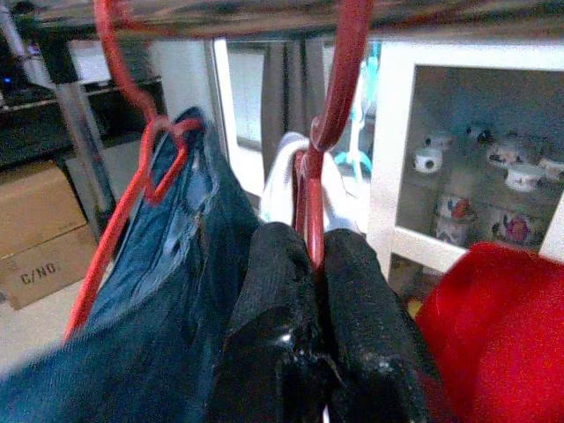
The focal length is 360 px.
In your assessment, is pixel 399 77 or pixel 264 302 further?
pixel 399 77

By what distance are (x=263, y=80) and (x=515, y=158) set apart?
72.2 centimetres

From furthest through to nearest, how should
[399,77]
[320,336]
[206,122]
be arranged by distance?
[399,77] > [206,122] > [320,336]

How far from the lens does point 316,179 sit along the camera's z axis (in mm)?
94

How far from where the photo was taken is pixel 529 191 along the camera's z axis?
0.590m

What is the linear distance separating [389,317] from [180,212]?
0.819ft

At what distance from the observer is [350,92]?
0.070 meters

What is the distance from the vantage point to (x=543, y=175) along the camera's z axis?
0.578 m

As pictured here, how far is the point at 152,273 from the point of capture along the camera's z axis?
0.283 metres

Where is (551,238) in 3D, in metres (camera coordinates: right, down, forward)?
(0.380, 0.043, 0.504)

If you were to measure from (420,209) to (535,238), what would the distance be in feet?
0.659

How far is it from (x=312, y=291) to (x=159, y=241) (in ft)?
0.837

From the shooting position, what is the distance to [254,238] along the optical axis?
0.085m

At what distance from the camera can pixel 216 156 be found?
0.248 meters

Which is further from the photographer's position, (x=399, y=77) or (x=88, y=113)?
(x=399, y=77)

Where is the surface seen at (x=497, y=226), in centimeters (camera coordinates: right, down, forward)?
(42.2, 3.7, 70.0)

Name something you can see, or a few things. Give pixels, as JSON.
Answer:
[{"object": "red hanger", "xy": [328, 132]}]

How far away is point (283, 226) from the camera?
0.278 ft
